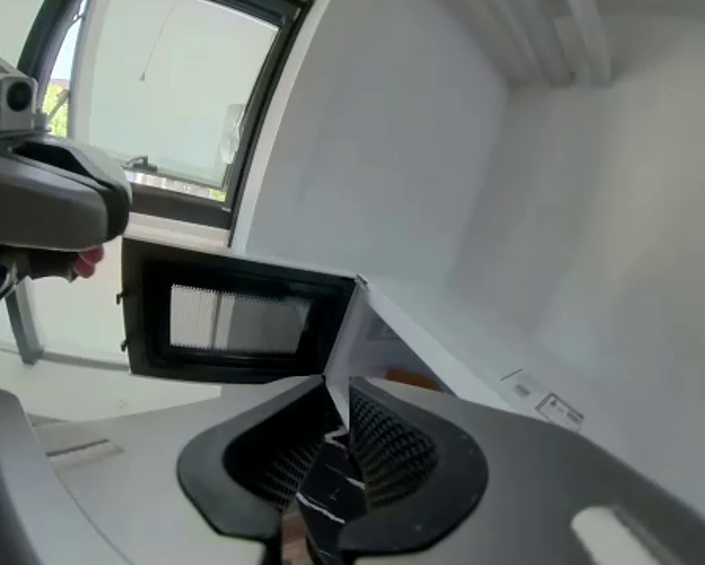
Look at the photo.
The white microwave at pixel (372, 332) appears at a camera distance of 49.5 centimetres.
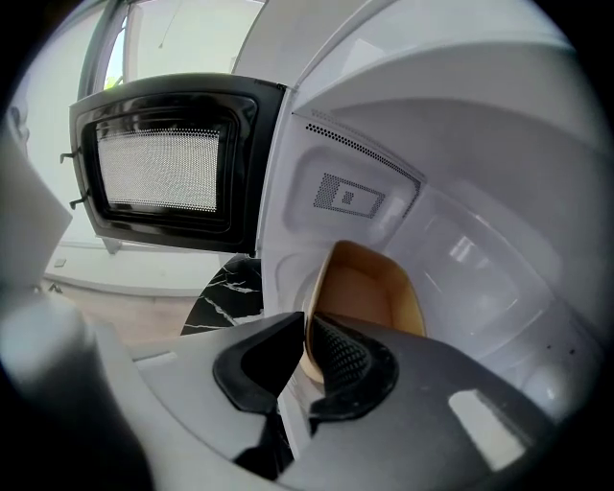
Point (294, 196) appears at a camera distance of 19.7 centimetres.
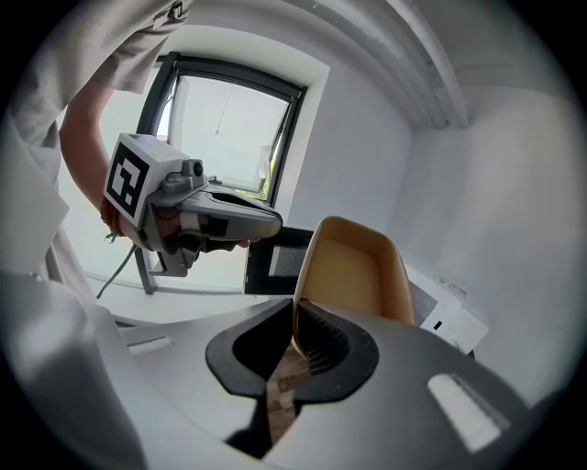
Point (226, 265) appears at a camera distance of 112.8 centimetres.
